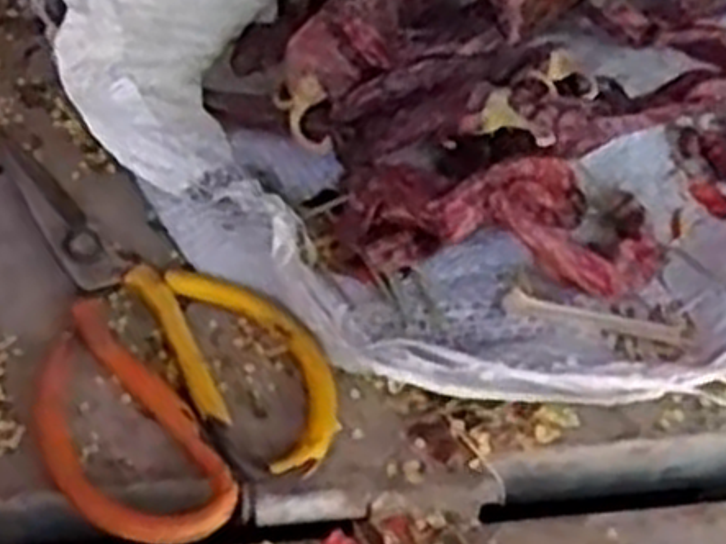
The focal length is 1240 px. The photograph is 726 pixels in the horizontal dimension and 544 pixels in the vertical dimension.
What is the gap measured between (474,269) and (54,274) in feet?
0.544

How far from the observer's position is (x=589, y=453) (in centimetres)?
46.7

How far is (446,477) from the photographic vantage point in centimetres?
45.1

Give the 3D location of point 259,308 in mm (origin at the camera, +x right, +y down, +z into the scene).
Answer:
(-40, 13, 481)

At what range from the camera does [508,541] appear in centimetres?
44.7

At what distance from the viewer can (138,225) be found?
513 mm

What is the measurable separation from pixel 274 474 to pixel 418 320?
86mm

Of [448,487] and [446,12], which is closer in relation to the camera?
[448,487]

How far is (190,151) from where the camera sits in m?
0.494

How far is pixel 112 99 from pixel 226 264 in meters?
0.080

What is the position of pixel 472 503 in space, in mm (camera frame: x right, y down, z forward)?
(37, 79, 451)

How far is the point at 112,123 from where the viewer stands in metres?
0.479

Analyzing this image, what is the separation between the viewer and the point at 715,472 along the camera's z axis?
483 mm

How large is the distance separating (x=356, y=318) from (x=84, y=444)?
0.107 meters

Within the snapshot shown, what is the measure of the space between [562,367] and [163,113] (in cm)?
18.1

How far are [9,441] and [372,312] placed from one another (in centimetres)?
14.1

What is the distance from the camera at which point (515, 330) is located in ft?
1.582

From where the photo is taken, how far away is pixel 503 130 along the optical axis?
49.6 centimetres

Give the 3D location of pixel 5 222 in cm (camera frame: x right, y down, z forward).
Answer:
(-14.9, -2.1, 50.8)
